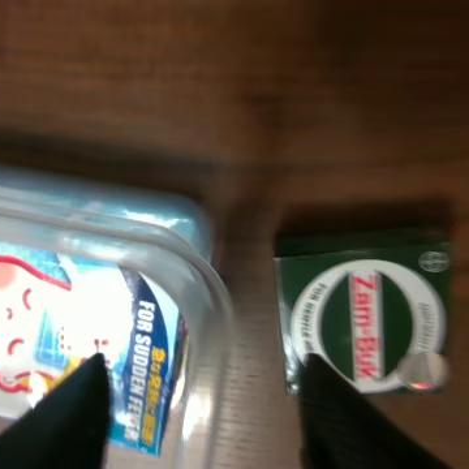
How far forward must the end effector still travel before its fingertips draw even with the container at (133,228)?
about 0.096 m
Which way, and how far, should the hand shift sideways to be centered on the container at (133,228)?
left by 0.032 m
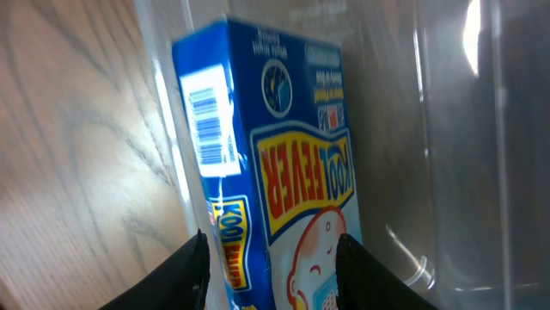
How far forward must the end effector still travel before its fingertips draw even with the container at (445,58)?
about 0.110 m
Which way, and how far, should the hand shift sideways to be centered on the container at (445,58)?
right by 0.107 m
